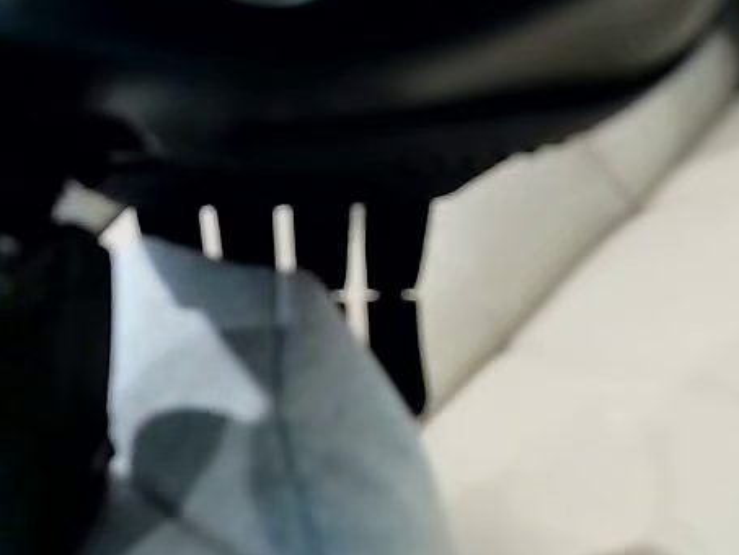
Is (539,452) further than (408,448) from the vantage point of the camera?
Yes

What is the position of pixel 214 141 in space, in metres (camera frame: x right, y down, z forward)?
(-0.018, -0.016, 0.056)

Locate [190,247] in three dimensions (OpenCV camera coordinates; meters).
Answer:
(-0.040, -0.007, 0.107)

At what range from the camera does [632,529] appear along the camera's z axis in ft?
0.844

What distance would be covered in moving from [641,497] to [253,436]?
25.9cm

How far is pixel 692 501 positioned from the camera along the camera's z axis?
0.251 metres

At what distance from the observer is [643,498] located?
0.265 meters

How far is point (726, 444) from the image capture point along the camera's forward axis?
0.262 meters

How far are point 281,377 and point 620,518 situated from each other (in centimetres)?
25.2

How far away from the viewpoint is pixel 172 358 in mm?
89

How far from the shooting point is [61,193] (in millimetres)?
59

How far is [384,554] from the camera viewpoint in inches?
3.11

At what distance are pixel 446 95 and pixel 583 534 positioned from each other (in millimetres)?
283

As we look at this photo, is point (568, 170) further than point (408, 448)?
Yes

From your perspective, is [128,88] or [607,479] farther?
[607,479]

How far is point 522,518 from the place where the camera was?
0.296 meters

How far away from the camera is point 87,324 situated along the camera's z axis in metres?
0.063

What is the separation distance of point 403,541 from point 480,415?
317mm

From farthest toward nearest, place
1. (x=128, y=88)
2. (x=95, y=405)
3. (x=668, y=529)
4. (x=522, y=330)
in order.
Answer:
(x=522, y=330)
(x=668, y=529)
(x=95, y=405)
(x=128, y=88)

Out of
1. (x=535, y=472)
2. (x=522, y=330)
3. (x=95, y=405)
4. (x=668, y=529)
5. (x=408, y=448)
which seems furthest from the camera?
(x=522, y=330)

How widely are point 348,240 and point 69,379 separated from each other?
63 millimetres

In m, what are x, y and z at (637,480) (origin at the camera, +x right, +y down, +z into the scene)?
(0.140, 0.108, 0.275)

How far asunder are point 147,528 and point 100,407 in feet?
0.069
